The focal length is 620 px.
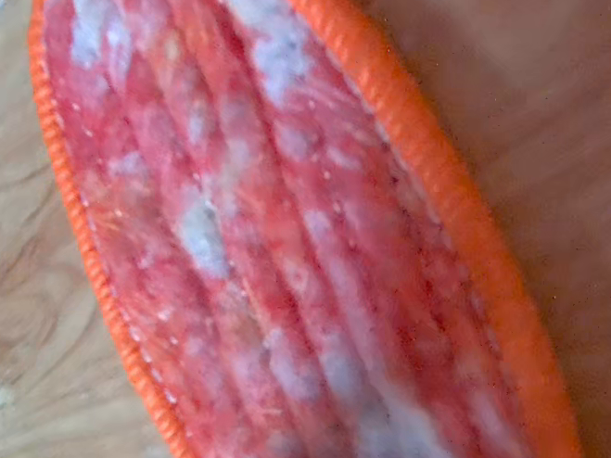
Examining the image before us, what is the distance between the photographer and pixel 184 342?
0.116m

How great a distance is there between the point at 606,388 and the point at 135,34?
0.293ft

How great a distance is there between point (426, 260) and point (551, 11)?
32mm

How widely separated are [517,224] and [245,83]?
0.045 metres

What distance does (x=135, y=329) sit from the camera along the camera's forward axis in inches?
4.80

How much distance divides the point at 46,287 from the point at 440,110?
100 mm

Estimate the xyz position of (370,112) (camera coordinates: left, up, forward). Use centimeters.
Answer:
(-0.9, 1.4, 8.7)

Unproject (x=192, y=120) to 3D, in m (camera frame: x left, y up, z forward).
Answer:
(0.018, 0.016, 0.106)

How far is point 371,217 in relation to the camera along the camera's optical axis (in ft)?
0.296

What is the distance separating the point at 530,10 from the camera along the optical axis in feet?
0.255

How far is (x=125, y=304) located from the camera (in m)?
0.122

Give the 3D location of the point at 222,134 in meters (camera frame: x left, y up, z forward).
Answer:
(0.013, 0.013, 0.103)

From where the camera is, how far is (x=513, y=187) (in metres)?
0.082

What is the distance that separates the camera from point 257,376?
107mm

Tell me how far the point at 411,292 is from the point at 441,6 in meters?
0.035

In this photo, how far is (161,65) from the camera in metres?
0.108

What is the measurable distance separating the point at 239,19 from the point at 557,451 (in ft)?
0.240

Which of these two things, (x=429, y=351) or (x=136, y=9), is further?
(x=136, y=9)

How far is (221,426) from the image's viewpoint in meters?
0.113
